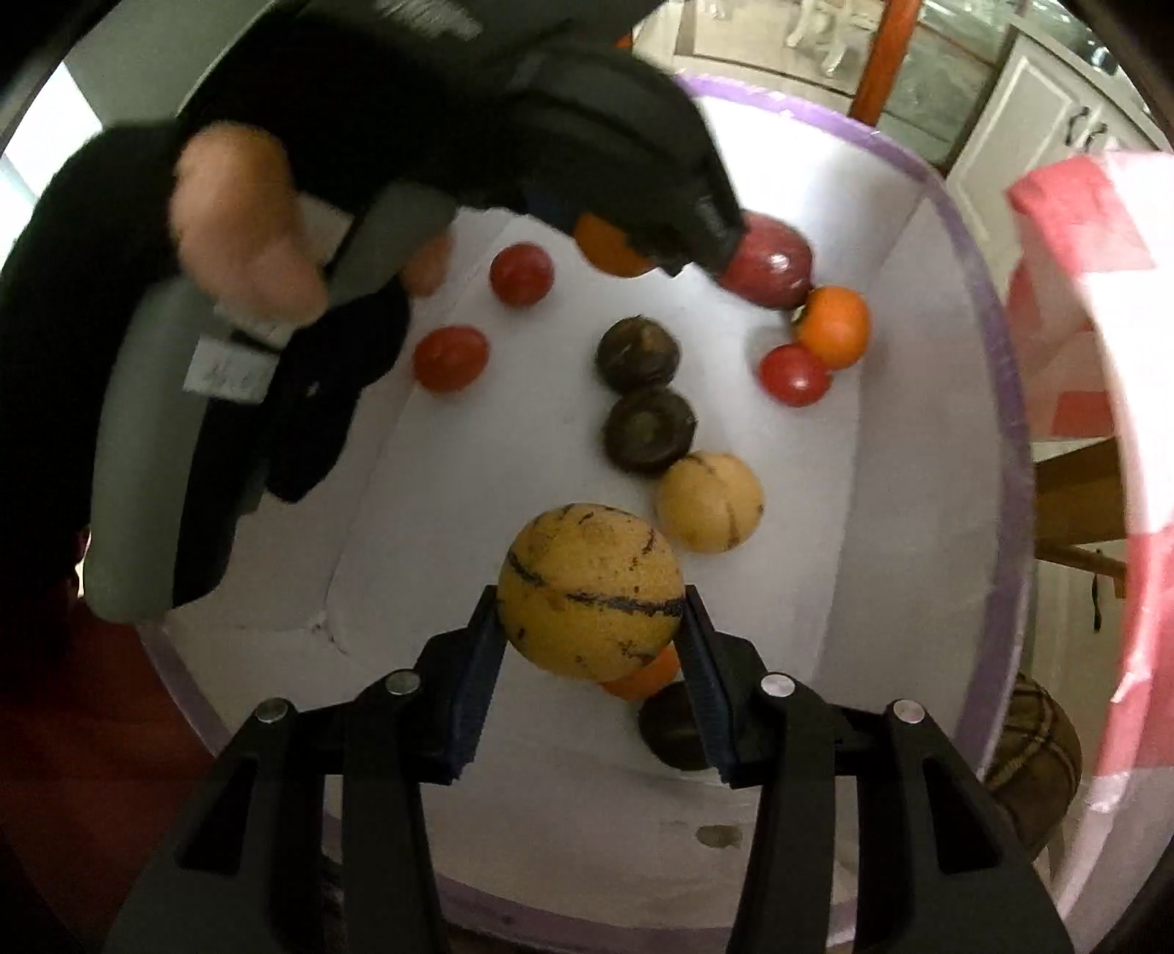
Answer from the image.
If the image were flipped left-to-right, on which side of the orange fruit at column 833, row 326 would the red tomato at column 450, row 359 be, left or right?
[A] right
[B] left
Answer: [A] right
If you stuck a marker halfway between the orange fruit at column 833, row 326 and the red tomato at column 450, row 359, which side of the marker would the red tomato at column 450, row 359 be on, right or left?
[A] left
[B] right
Answer: [A] left
